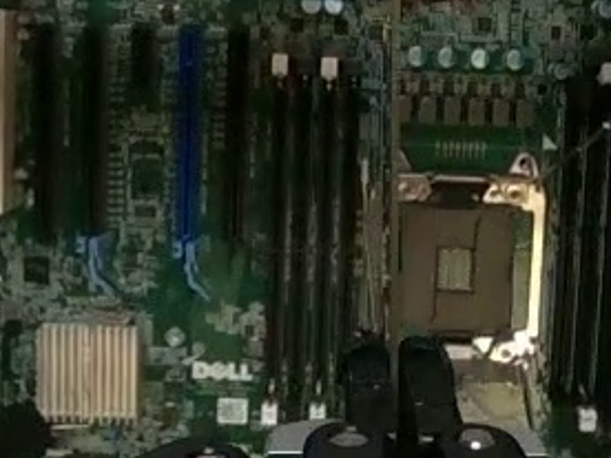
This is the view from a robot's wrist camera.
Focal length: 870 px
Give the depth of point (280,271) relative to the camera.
Roughly 38 cm.
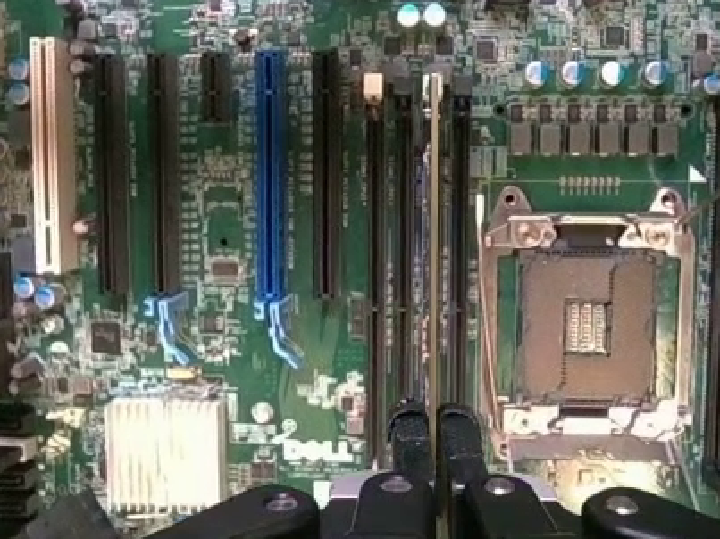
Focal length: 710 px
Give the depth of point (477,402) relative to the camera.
Roughly 27 cm.
